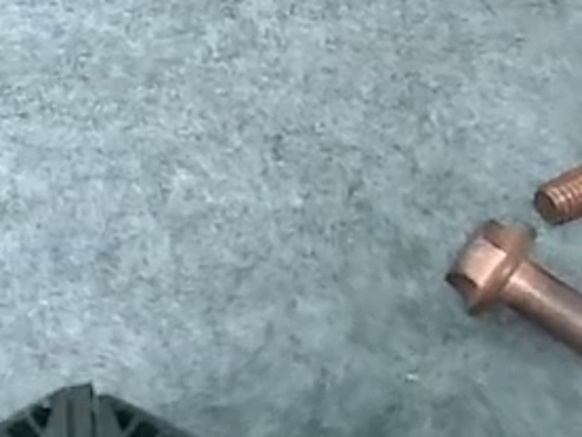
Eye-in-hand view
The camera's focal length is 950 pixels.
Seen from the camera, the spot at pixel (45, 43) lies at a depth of 21.9 cm.
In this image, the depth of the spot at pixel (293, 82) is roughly 22.2 cm.
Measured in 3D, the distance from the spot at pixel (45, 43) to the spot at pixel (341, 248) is 8.5 cm.
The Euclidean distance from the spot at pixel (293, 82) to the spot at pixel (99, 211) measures 5.6 cm.
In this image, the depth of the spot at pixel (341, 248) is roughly 20.2 cm.
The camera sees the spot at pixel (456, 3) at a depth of 24.1 cm.
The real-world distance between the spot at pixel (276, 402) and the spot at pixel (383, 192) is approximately 5.4 cm.
